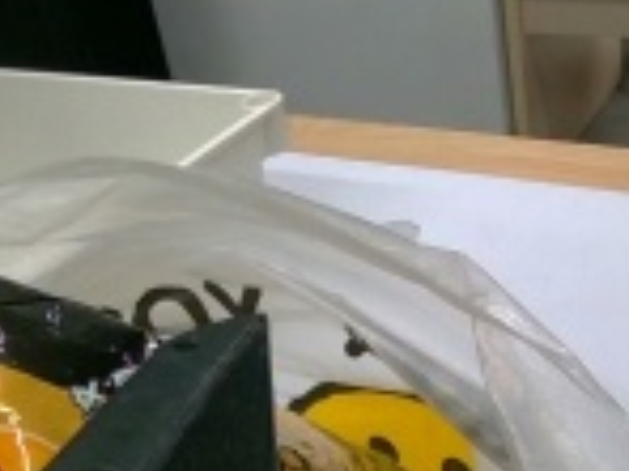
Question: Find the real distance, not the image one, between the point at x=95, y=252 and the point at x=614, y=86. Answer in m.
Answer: 1.982

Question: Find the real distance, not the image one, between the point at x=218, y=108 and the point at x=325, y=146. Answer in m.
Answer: 0.176

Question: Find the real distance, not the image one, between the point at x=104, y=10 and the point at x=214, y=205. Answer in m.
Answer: 1.542

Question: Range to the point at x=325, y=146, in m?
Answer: 0.625

